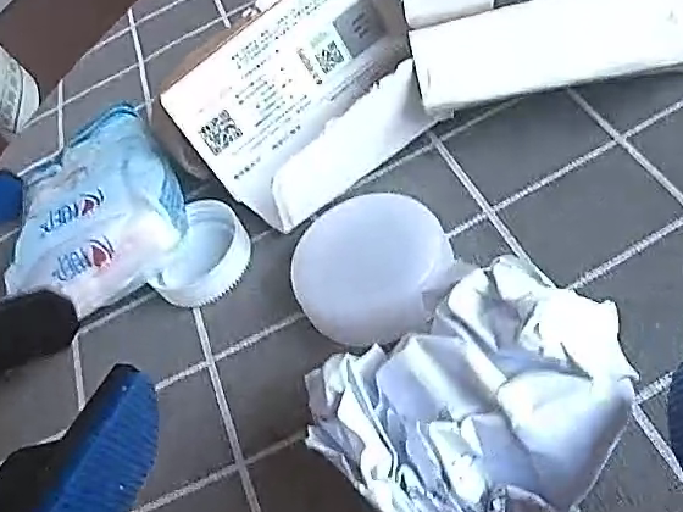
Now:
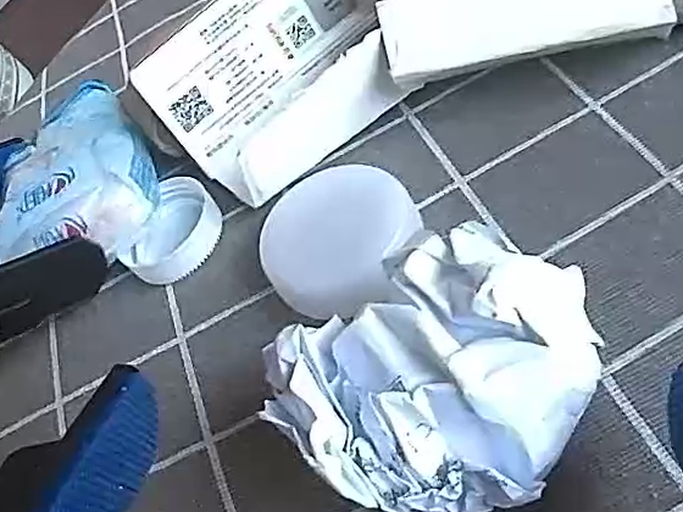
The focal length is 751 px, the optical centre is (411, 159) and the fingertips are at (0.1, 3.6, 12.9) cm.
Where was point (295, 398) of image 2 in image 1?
[342, 426]
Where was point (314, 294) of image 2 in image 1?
[346, 320]
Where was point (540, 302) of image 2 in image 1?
[581, 337]
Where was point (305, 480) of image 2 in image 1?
[346, 505]
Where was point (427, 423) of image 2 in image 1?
[472, 452]
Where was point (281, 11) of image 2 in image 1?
[311, 37]
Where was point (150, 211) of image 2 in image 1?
[179, 236]
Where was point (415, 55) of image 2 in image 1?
[446, 85]
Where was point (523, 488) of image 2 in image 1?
out of view
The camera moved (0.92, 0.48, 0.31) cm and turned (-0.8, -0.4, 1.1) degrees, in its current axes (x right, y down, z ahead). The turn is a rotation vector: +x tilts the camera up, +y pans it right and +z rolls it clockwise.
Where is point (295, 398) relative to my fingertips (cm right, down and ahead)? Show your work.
Same point in image 1: (342, 426)
Lens distortion: small
Corrected for the turn = (342, 426) rotated by (0.8, 0.4, -1.1) degrees = (353, 415)
Parallax in x = 353 − 295 = 58 px
Pixels from centre = 353 − 411 = -58 px
Depth = (focal length × move right − pixels from centre × move ahead) / parallax = (751 × 0.92 − (-58) × 0.31) / 58 = (690.92 − (-17.98)) / 58 = 708.9 / 58 = 12.2 cm
Right of the camera ≈ -2.0 cm
Down from the camera ≈ 4.0 cm
From the fingertips = (right, down, depth) − fingertips = (-2.0, 4.0, 12.2) − (0.1, 3.6, 12.9) = (-2.1, 0.4, -0.7) cm
If I closed now, would that point be between the fingertips? maybe
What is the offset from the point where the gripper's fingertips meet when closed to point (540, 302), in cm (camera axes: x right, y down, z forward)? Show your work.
Same point in image 1: (581, 337)
Lens distortion: too large to triangulate
Depth ≈ 12.1 cm
Right of the camera = (x − centre x) × depth / focal length = (540 − 411) × 12.1 / 751 = 2.1 cm
Down from the camera = (y − centre y) × depth / focal length = (302 − 159) × 12.1 / 751 = 2.3 cm
From the fingertips = (right, down, depth) − fingertips = (2.1, 2.3, 12.1) − (0.1, 3.6, 12.9) = (2.0, -1.3, -0.8) cm
If I closed now, would that point be between the fingertips? maybe
